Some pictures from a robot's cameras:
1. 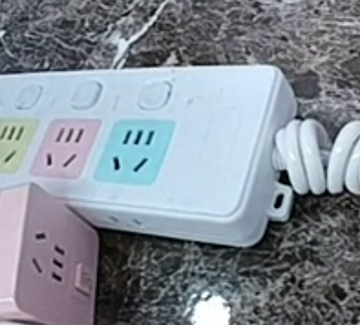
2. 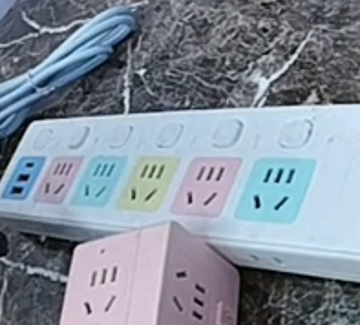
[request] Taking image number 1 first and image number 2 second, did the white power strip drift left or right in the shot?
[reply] Right.
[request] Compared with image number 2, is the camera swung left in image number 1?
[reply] No.
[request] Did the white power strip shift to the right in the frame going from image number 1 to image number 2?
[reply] Yes.
